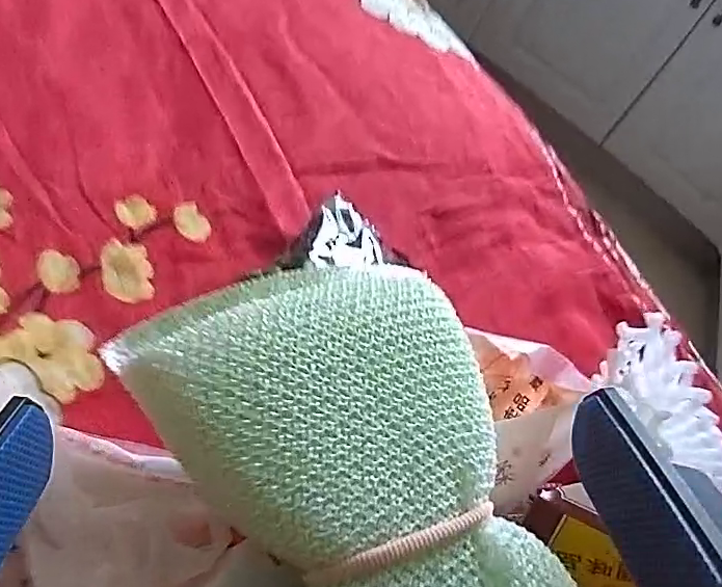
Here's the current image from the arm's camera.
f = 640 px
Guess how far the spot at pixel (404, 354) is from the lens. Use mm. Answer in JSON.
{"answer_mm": 149}
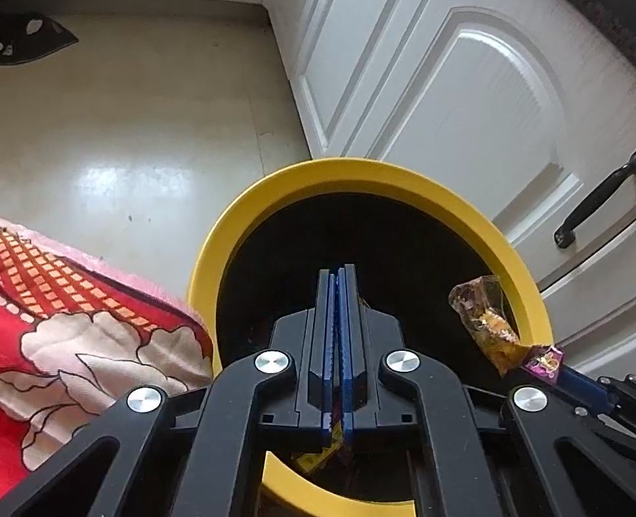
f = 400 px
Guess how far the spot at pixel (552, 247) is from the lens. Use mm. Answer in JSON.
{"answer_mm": 342}
